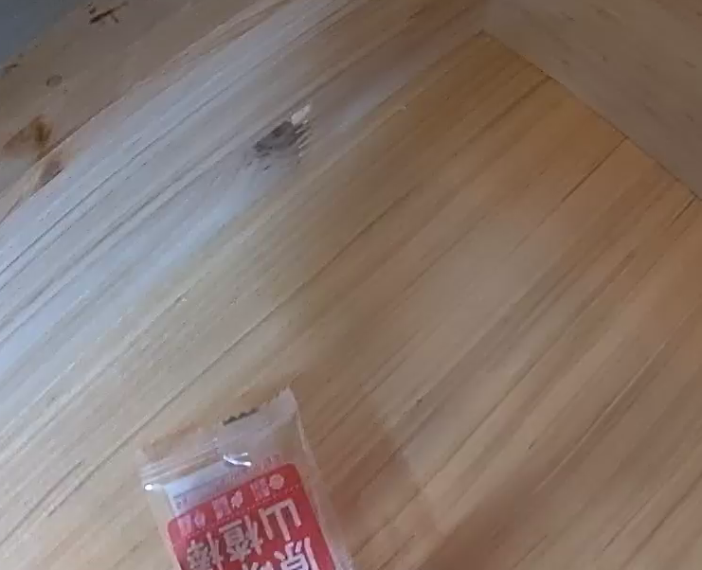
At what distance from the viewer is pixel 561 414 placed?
16.5cm

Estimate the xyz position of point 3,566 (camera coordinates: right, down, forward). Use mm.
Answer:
(-84, 65, 146)

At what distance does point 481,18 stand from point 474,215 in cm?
6.7

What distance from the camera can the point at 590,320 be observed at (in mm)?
175

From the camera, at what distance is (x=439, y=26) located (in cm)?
19.5

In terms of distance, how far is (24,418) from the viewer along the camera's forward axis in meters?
0.16

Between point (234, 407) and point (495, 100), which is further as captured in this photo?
point (495, 100)

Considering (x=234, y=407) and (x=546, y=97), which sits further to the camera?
(x=546, y=97)

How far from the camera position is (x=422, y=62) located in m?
0.20

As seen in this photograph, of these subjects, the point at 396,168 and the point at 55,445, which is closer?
the point at 55,445

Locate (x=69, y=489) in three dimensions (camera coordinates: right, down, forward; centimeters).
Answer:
(-6.7, 4.7, 15.4)

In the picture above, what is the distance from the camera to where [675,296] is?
179 millimetres

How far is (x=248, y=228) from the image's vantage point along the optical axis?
0.598 ft

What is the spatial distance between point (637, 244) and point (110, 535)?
0.16m

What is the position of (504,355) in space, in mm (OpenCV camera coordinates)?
(38, 17, 171)

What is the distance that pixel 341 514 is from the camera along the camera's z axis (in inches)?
6.08

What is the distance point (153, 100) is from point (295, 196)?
0.191ft

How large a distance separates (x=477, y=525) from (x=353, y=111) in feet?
0.37

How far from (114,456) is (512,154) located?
0.435 ft

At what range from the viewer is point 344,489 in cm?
15.7

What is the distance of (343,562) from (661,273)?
11.4cm
